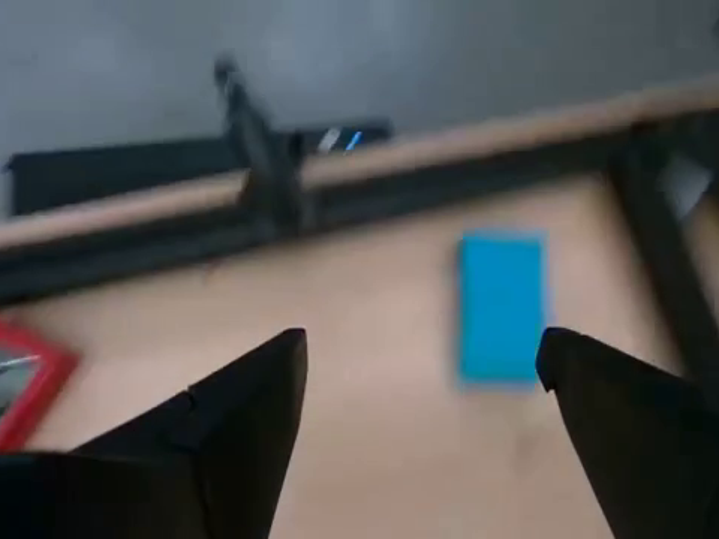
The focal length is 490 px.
I'd like the distance from the camera to the surface at (499, 443). [centimetres] Use a full sentence. Judging by eye, the surface at (499, 443) is 19.1 cm from the camera.
need distance the surface at (357, 51) to the surface at (499, 443)
[centimetres] Reply in plain English. Straight-line distance, the surface at (357, 51) to the surface at (499, 443): 118.5 cm.
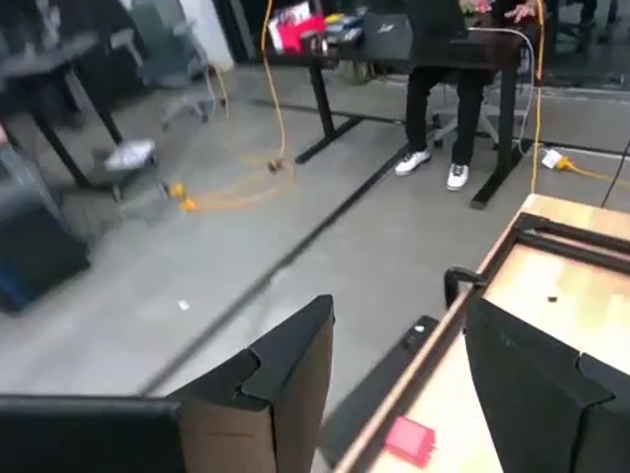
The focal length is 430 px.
I'd like the distance from the camera to the surface at (467, 79). [centimetres] Use a full sentence. Judging by eye, the surface at (467, 79) is 198.3 cm from the camera.
need distance the surface at (382, 225) to the surface at (467, 79)
[centimetres] Reply in plain English. Straight-line distance, the surface at (382, 225) to the surface at (467, 79): 85.6 cm.
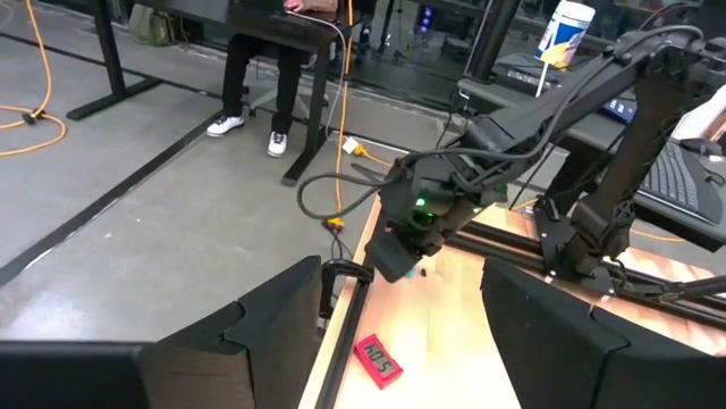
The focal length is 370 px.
I'd like the distance from the camera to the surface at (136, 174). [centimetres] Use a full sentence. Judging by eye, the surface at (136, 174) is 191.0 cm from the camera.
need distance the surface at (136, 174) to the surface at (252, 78)
[centimetres] Reply in plain English. Straight-line distance, the surface at (136, 174) to the surface at (252, 78): 150.6 cm.
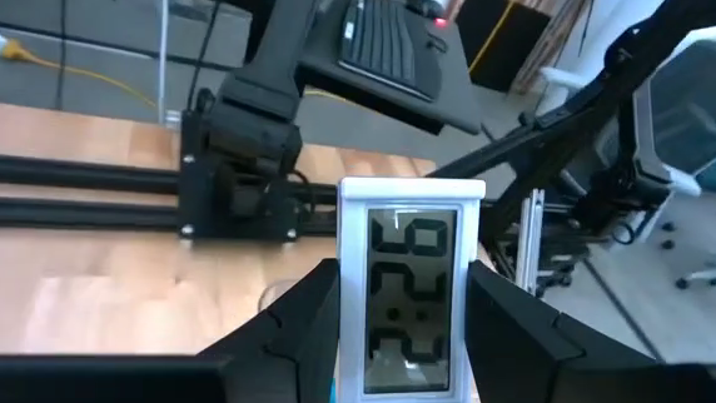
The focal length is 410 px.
I'd like the distance from the camera to the surface at (257, 108). [centimetres] Use a full sentence. Judging by eye, the surface at (257, 108) is 36.6 cm from the camera.
need distance the surface at (627, 259) to the surface at (257, 108)
[centimetres] Reply in plain English. Straight-line distance, the surface at (627, 259) to the surface at (257, 108): 245.6 cm.
